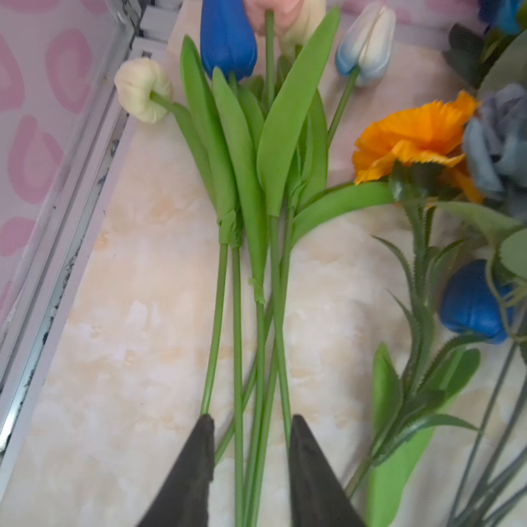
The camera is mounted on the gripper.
1. If the gripper moved sideways into the orange bloom at <419, 134>, which side of the gripper, left or right, would lead into the contact, as the camera sees it?
right
2. Relative to the gripper in the camera image, which side does the flower stem at <354, 73> occupy, left or right?
right
